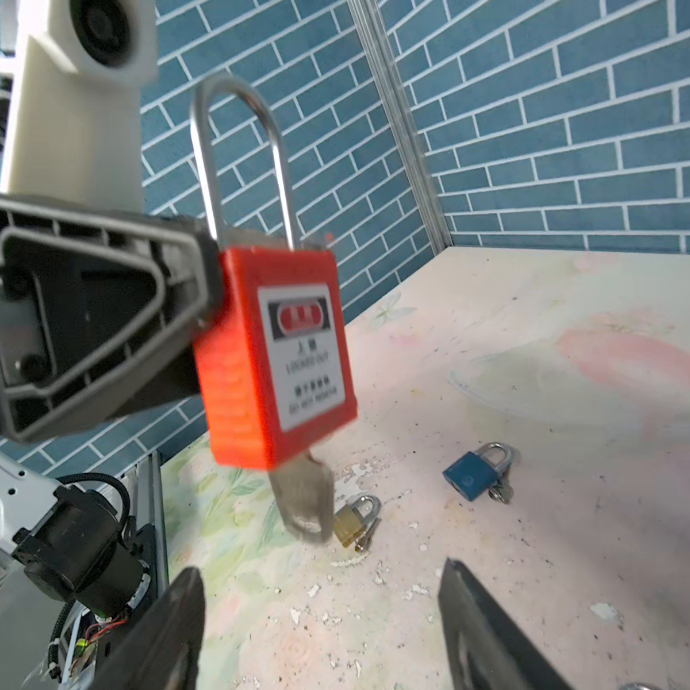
(1) Making a collage where they overlap and the real depth order is kept, which of the blue padlock at (474, 475) or the red padlock at (274, 358) goes in front?
Solution: the red padlock
(2) Which arrow key, right or left, moves a cursor on this image from the blue padlock at (474, 475) toward the red padlock at (274, 358)?
Solution: left
(3) In Hebrew reading order, which of the blue padlock at (474, 475) or the red padlock at (274, 358) would be read last?
Solution: the red padlock
(4) Of the statements the red padlock at (274, 358) is nearer or the small brass padlock at (352, 519) is nearer, regarding closeness to the lens, which one holds?
Solution: the red padlock is nearer
(5) Scanning the photo bottom row first and moving up, which gets encountered later, the small brass padlock at (352, 519) or the red padlock at (274, 358)?
Solution: the red padlock
